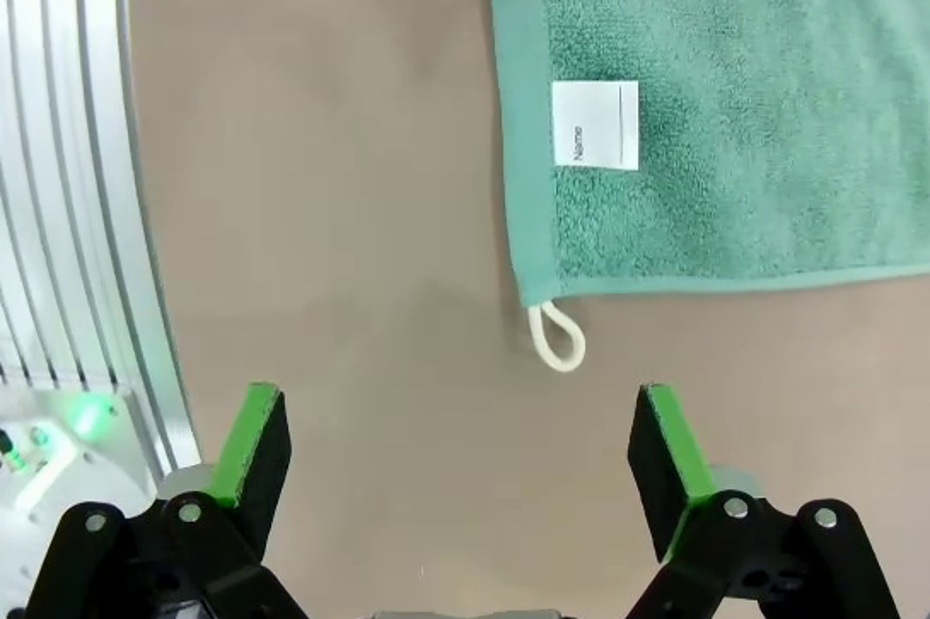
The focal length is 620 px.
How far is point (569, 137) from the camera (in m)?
0.219
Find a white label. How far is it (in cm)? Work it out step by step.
Pixel: (596, 113)
Endpoints: (594, 82), (594, 166)
Apparent size = 166 - 82 = 84 px
Actual size ~ 3.1 cm
Depth = focal length * actual size / apparent size = 620 * 3.1 / 84 = 22.9 cm
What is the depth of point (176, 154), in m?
0.219
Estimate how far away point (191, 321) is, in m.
0.244
